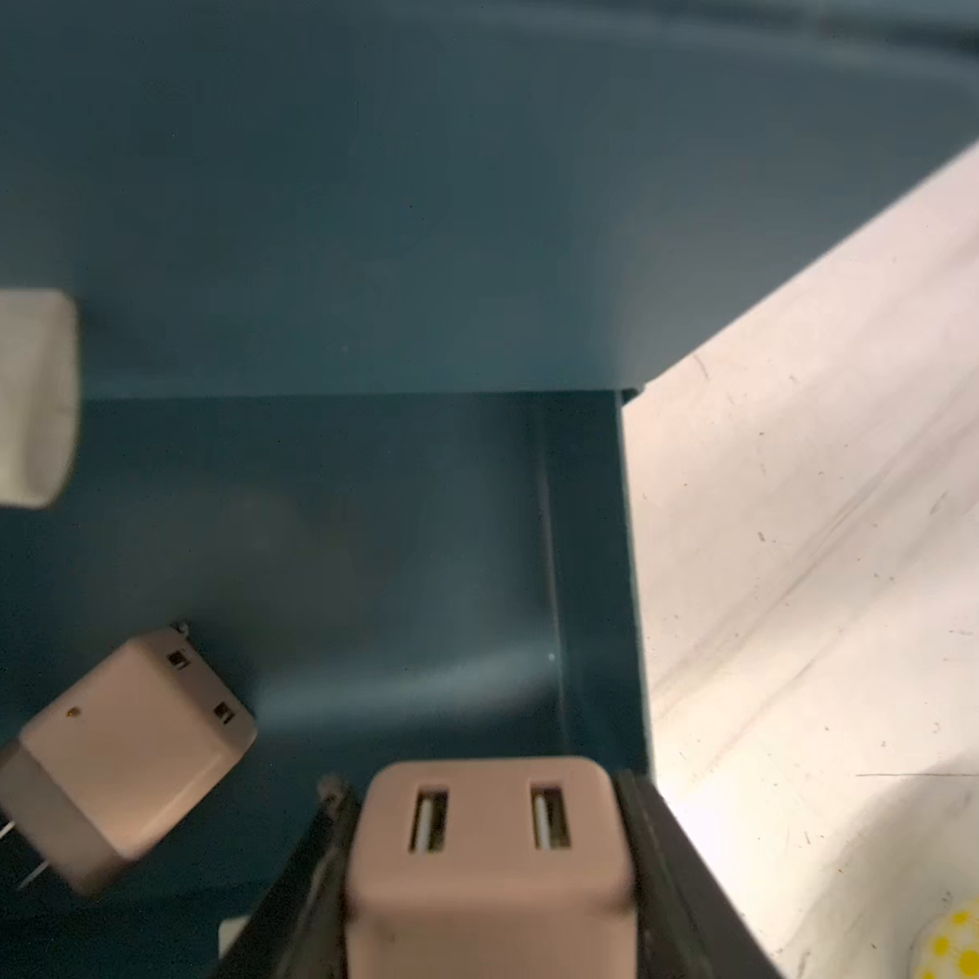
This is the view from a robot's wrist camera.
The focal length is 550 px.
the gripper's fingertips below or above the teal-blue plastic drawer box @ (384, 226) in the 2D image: below
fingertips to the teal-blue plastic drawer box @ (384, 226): 86mm
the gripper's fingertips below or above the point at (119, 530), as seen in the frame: below
